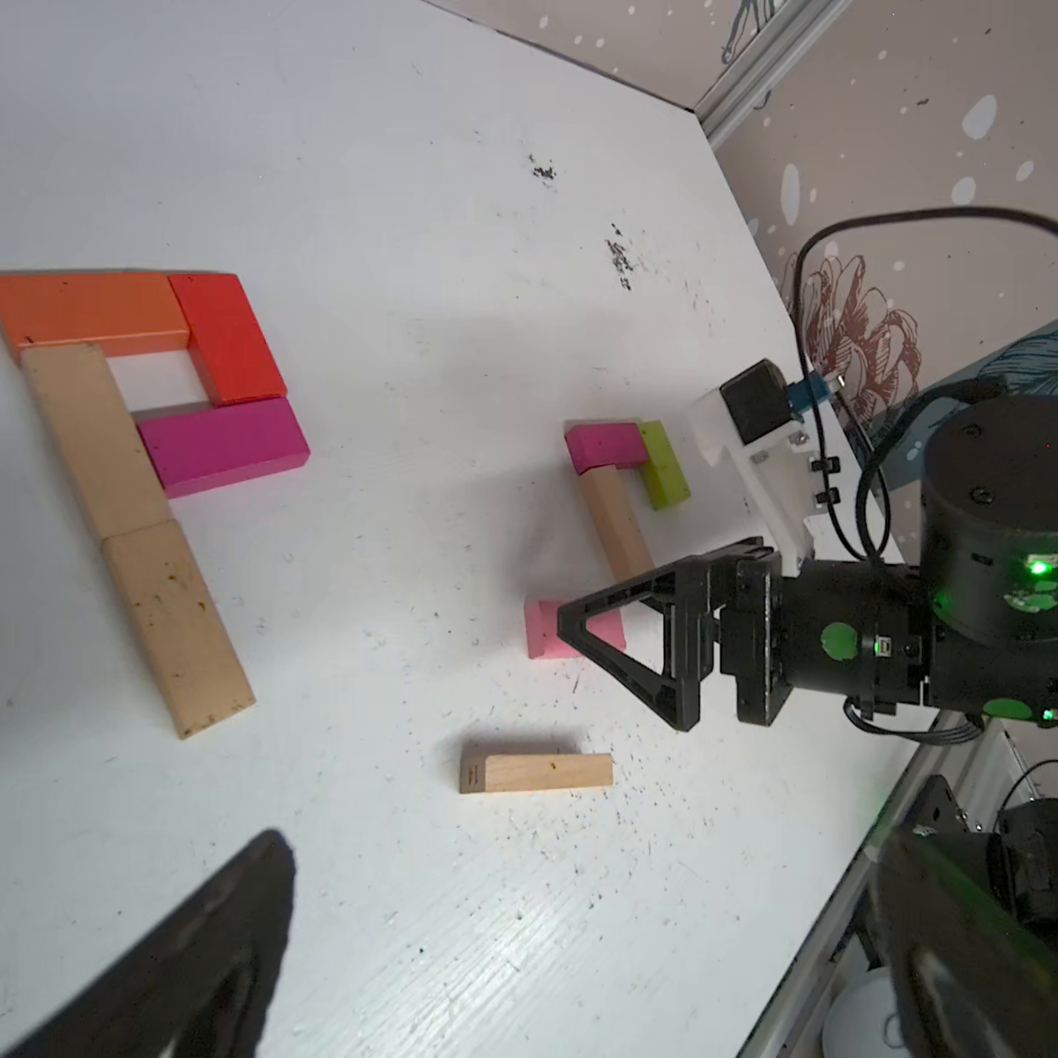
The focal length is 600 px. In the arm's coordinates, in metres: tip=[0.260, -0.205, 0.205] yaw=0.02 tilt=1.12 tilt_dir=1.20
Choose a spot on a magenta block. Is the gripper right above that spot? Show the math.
Magenta block: at (234, 443)
Spot straight below the gripper: (275, 867)
Offset right in the picture: about -0.056 m
Offset up in the picture: about 0.150 m
Picture right, in the arm's axes = (cos(yaw), sin(yaw)) = (cos(0.02), sin(0.02)) = (1.000, 0.020)
Picture up, in the arm's axes = (-sin(yaw), cos(yaw)) = (-0.020, 1.000)
Move = offset right * picture right + offset up * picture up = -0.056 * (1.000, 0.020) + 0.150 * (-0.020, 1.000) = (-0.059, 0.149) m
Goal = tip + move = (0.260, -0.205) + (-0.059, 0.149) = (0.201, -0.056) m
Length of the move = sqrt((-0.059)^2 + 0.149^2) = 0.160 m
Lined up (within 0.02 m)? 0.160 >= 0.02, so no
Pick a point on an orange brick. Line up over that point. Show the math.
Orange brick: at (117, 310)
Spot straight below the gripper: (275, 867)
Offset right in the picture: about -0.111 m
Offset up in the picture: about 0.187 m
Picture right, in the arm's axes = (cos(yaw), sin(yaw)) = (cos(0.02), sin(0.02)) = (1.000, 0.020)
Picture up, in the arm's axes = (-sin(yaw), cos(yaw)) = (-0.020, 1.000)
Move = offset right * picture right + offset up * picture up = -0.111 * (1.000, 0.020) + 0.187 * (-0.020, 1.000) = (-0.115, 0.185) m
Goal = tip + move = (0.260, -0.205) + (-0.115, 0.185) = (0.145, -0.020) m
Length of the move = sqrt((-0.115)^2 + 0.185^2) = 0.218 m
Lined up already (within 0.02 m)? 0.218 >= 0.02, so no
